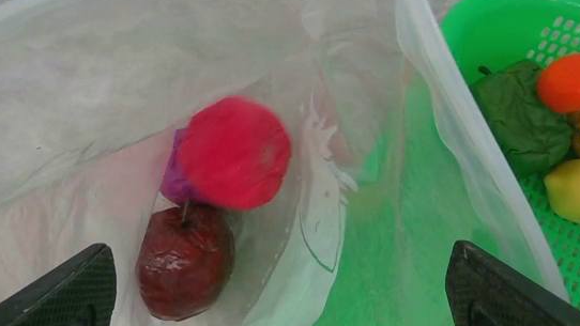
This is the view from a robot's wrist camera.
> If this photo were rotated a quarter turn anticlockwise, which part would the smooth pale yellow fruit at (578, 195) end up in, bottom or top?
Top.
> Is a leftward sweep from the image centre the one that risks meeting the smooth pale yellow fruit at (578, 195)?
No.
